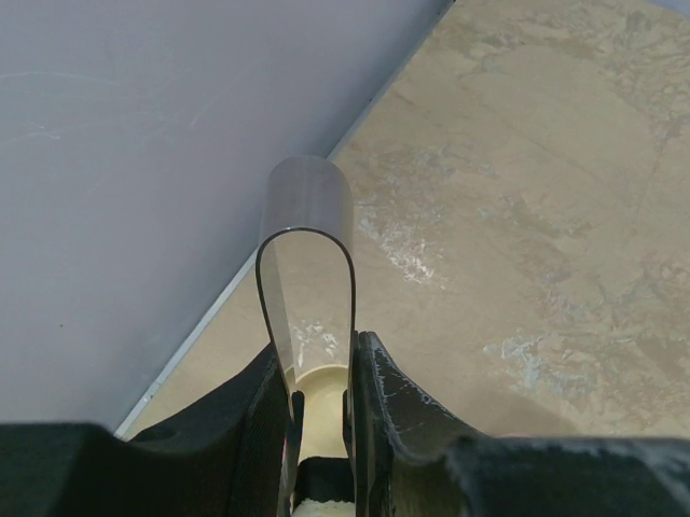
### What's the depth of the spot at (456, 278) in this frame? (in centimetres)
Around 35.8 centimetres

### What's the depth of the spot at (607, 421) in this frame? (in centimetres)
Around 31.5 centimetres

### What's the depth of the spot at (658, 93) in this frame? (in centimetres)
Around 38.4 centimetres

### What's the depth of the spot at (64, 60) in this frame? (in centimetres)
Around 19.7 centimetres

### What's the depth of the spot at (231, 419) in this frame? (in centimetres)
Around 8.0 centimetres

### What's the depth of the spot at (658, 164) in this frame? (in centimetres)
Around 36.6 centimetres

